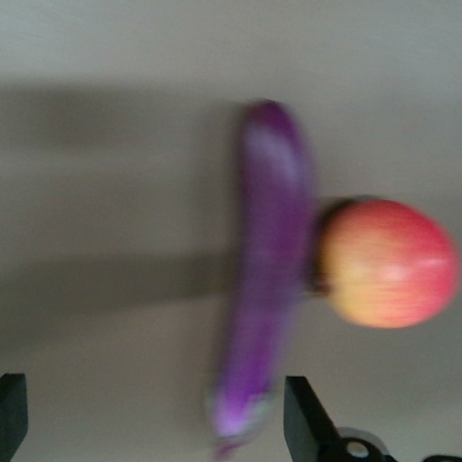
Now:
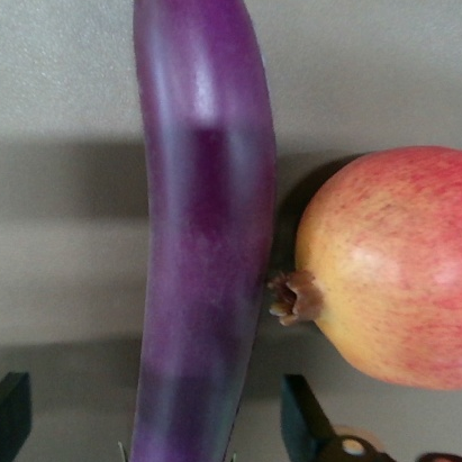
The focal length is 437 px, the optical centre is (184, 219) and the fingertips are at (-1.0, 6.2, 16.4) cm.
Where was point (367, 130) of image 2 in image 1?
[351, 187]
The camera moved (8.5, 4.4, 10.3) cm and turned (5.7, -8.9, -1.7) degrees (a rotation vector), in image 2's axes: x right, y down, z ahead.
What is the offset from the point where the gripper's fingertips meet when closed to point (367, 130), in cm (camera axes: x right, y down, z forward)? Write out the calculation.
Same point in image 1: (351, 187)
Lens distortion: small
Without the rotation = (351, 187) rotated by (-5.7, 8.9, 1.7) degrees = (434, 236)
Shift in y = 236 - 130 = 106 px
Pixels from centre = 236 - 219 = 17 px
Depth = (focal length * move down - pixels from centre * move ahead) / shift = (437 * 4.4 - 17 * 10.3) / 106 = (1922.8 - 175.1) / 106 = 1747.7 / 106 = 16.5 cm
Right of the camera = (x - centre x) * depth / focal length = (367 - 184) * 16.5 / 437 = 6.9 cm
Down from the camera = (y - centre y) * depth / focal length = (130 - 219) * 16.5 / 437 = -3.4 cm
Offset = (right, down, depth) - fingertips = (6.9, -3.4, 16.5) - (-1.0, 6.2, 16.4) = (7.9, -9.6, 0.1) cm
Between the fingers? no
